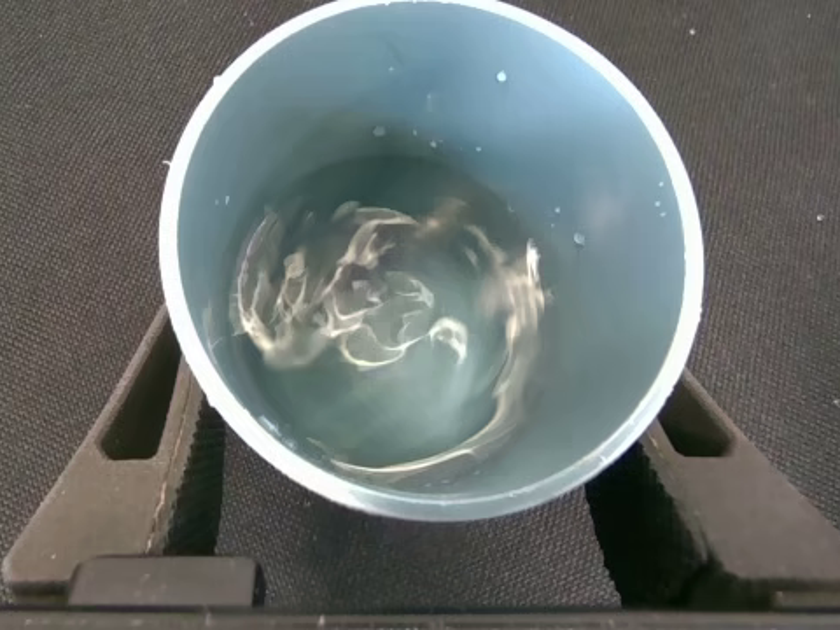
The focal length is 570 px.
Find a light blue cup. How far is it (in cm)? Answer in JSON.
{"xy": [548, 116], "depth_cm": 9.8}
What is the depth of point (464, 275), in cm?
13.2
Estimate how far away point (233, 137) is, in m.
0.092
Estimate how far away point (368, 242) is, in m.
0.137
